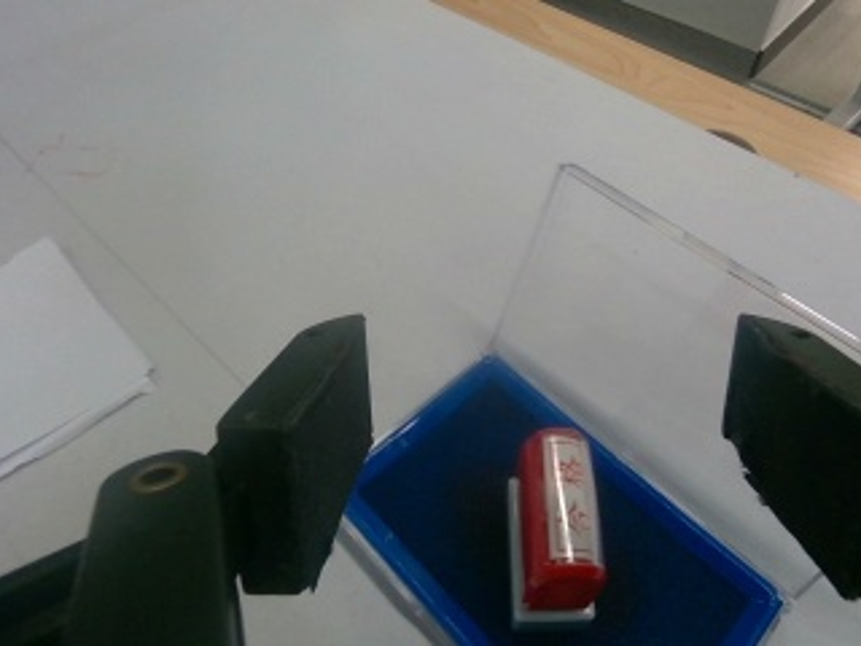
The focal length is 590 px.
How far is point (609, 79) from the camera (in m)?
0.426
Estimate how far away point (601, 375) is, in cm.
25.1
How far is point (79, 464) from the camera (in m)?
0.219
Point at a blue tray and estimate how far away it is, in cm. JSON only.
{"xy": [684, 596], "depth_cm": 18.5}
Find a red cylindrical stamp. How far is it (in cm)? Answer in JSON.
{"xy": [563, 566], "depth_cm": 14.3}
